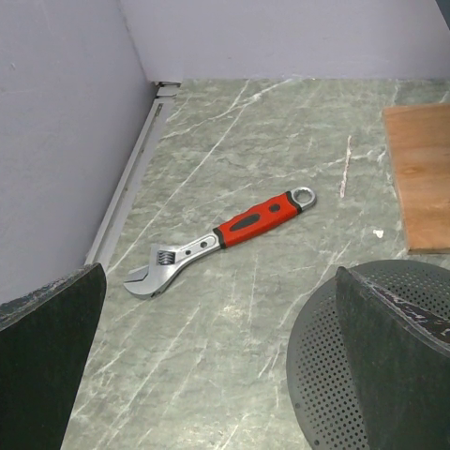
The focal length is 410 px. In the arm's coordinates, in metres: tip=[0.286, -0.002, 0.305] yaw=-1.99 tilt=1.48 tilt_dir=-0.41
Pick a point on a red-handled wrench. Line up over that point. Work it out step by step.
Red-handled wrench: at (148, 280)
Where the gripper would land: (270, 414)
Offset right in the image ~ -0.135 m
Offset up in the image ~ 0.144 m
Image right, in the arm's axes = (cos(yaw), sin(yaw)) = (cos(-1.99), sin(-1.99)) = (-0.407, -0.913)
Image up, in the arm's axes = (-sin(yaw), cos(yaw)) = (0.913, -0.407)
Move = offset right * image right + offset up * image up = -0.135 * (-0.407, -0.913) + 0.144 * (0.913, -0.407) = (0.186, 0.065) m
Goal = tip + move = (0.286, -0.002) + (0.186, 0.065) = (0.472, 0.063) m
Distance to move = sqrt(0.186**2 + 0.065**2) = 0.197 m
Already lined up (within 0.02 m)? 0.197 >= 0.02, so no
